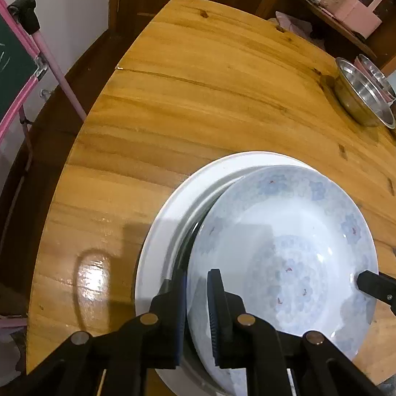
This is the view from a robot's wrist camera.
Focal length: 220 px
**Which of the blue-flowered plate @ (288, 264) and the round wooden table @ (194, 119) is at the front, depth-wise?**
the blue-flowered plate

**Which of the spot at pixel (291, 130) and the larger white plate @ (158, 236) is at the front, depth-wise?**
the larger white plate @ (158, 236)

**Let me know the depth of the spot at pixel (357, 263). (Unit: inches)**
6.2 in

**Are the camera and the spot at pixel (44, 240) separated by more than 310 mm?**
no

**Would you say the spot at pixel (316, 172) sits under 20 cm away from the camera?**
yes

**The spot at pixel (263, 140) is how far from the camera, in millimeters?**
212 mm

